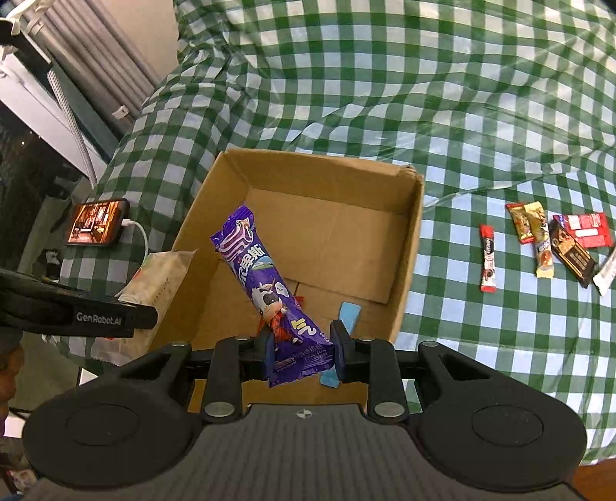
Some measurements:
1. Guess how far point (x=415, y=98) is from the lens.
405 mm
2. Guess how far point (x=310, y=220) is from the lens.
437 mm
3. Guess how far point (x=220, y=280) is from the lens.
438 mm
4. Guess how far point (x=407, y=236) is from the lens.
382 mm
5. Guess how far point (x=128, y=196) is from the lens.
389 mm
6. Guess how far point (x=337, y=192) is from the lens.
412 mm
